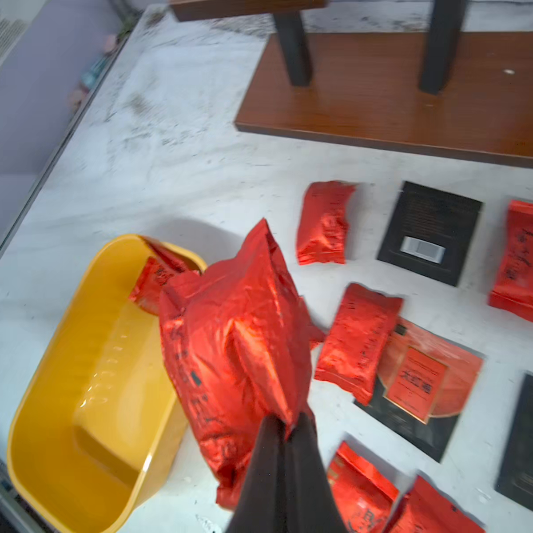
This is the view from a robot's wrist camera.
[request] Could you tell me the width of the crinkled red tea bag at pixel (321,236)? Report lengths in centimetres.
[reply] 5.2 centimetres
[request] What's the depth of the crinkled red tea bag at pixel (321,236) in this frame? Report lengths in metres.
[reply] 0.309 metres
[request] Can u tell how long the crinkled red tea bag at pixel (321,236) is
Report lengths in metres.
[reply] 0.087 metres
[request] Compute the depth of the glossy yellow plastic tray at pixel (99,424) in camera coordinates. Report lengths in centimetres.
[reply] 34.0 centimetres
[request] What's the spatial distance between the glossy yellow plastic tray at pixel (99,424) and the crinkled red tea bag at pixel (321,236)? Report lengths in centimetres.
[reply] 32.0 centimetres
